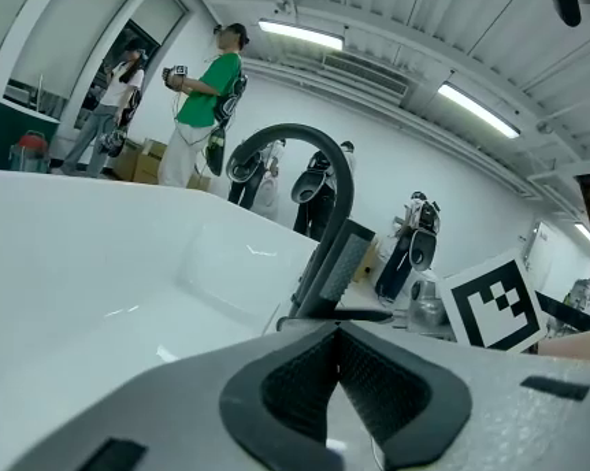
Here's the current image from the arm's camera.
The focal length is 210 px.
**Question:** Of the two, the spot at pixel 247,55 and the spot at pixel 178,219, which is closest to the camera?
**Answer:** Of the two, the spot at pixel 247,55 and the spot at pixel 178,219, the one nearest the camera is the spot at pixel 178,219.

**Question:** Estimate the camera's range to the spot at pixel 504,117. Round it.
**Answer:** Looking through the camera, the spot at pixel 504,117 is about 1.7 metres away.

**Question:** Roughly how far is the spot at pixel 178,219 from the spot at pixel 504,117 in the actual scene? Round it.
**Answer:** The actual distance between the spot at pixel 178,219 and the spot at pixel 504,117 is close to 3.8 metres.

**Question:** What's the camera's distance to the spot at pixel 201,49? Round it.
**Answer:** The range from the camera to the spot at pixel 201,49 is 2.6 metres.

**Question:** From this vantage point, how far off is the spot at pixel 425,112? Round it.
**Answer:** The distance from the camera to the spot at pixel 425,112 is 2.7 metres.

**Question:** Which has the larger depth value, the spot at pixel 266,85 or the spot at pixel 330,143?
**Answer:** Of the spot at pixel 266,85 and the spot at pixel 330,143, the one farther from the camera is the spot at pixel 266,85.

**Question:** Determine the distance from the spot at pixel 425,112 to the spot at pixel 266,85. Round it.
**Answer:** As the crow flies, the spot at pixel 425,112 to the spot at pixel 266,85 is 3.0 metres.

